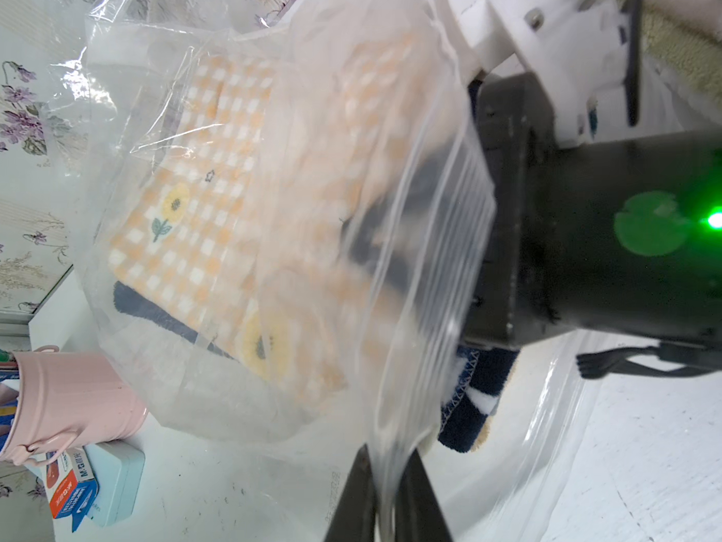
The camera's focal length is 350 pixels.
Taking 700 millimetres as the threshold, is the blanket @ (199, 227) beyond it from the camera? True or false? false
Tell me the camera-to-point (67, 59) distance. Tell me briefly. The camera is 406 millimetres from point (67, 59).
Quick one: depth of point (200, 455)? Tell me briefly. Approximately 363 millimetres.
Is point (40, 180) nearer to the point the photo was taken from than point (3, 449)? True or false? false
